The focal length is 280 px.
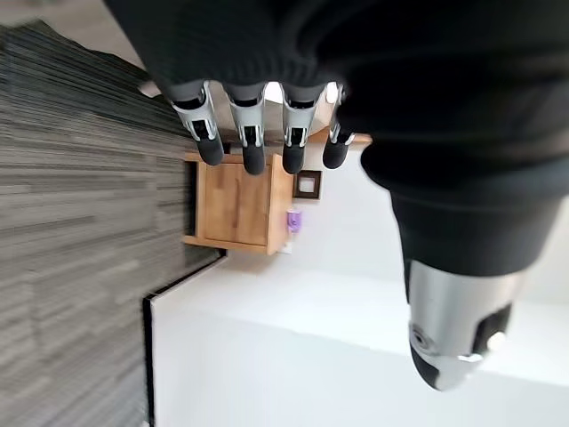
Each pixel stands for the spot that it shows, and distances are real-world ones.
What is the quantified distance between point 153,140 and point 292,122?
93.5 cm

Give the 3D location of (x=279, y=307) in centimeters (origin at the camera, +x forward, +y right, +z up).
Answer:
(99.6, -4.0, -27.9)

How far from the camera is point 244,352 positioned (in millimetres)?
918

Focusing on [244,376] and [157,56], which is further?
[244,376]

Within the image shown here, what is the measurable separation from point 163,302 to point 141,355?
218 millimetres

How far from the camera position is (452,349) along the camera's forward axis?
91mm

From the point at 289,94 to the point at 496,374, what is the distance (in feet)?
3.050

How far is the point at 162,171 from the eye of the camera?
3.220 feet

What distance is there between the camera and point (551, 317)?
1052 mm

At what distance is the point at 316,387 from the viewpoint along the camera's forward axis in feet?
2.837

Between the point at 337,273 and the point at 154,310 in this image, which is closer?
the point at 154,310

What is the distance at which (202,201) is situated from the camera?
1110mm

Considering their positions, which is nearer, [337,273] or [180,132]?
[180,132]

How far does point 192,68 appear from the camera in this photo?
0.073 metres

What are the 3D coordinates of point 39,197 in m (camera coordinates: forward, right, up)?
(0.630, -0.568, 0.071)

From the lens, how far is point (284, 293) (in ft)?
3.578

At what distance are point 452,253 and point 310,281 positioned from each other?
3.807 ft

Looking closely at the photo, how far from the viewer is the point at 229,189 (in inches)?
42.30

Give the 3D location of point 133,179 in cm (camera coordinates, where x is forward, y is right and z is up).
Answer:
(87.5, -49.1, 15.7)

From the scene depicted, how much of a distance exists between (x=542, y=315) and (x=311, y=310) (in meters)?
0.897

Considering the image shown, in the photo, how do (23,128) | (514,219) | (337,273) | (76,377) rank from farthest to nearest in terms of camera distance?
(337,273) → (76,377) → (23,128) → (514,219)

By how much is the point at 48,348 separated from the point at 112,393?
0.322 metres

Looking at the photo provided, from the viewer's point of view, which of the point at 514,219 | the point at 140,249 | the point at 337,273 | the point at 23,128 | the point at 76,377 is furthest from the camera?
the point at 337,273
